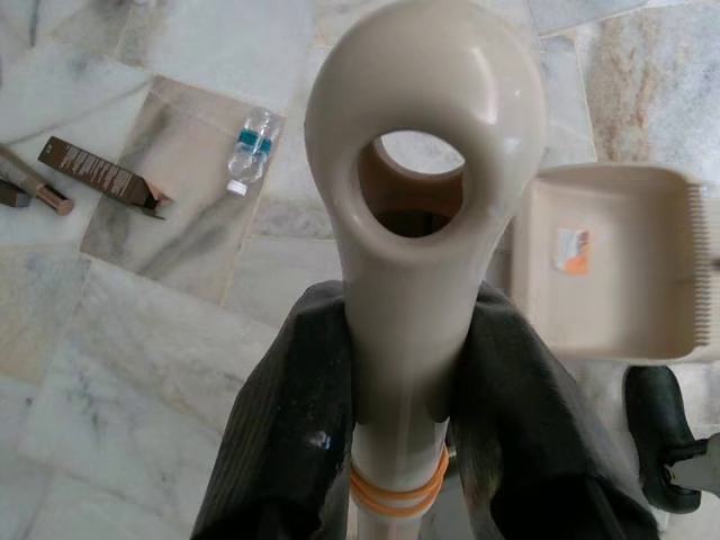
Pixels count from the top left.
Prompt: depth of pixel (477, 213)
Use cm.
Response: 5.9 cm.

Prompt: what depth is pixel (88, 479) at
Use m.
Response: 0.685 m.

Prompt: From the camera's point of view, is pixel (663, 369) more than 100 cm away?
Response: No.

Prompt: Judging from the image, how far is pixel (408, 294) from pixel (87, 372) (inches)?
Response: 31.1 in.

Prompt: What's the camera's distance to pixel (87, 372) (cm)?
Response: 70.3 cm.

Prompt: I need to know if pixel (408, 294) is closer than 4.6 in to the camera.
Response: Yes.

